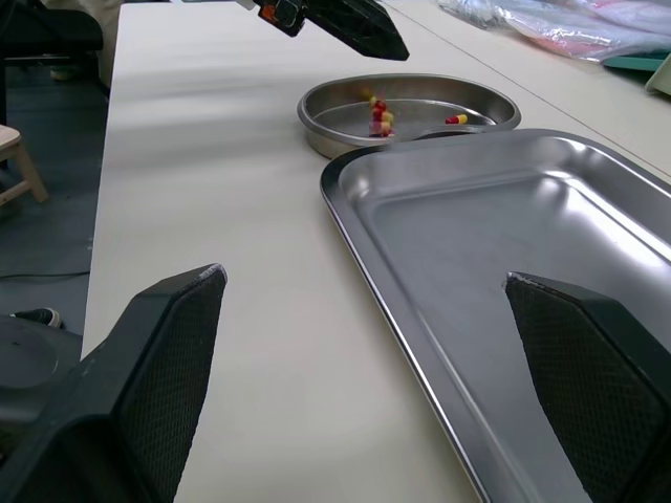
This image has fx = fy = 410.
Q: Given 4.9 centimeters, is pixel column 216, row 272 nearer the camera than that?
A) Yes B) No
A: B
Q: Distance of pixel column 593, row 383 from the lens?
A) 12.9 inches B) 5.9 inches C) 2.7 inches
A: C
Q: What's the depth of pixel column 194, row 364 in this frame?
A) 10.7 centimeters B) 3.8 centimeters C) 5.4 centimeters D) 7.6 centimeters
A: D
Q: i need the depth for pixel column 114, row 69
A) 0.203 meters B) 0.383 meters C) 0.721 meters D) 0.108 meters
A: B
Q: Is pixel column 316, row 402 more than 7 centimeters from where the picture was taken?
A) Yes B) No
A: A
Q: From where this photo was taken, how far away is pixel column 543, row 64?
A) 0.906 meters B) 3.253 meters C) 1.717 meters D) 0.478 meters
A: D
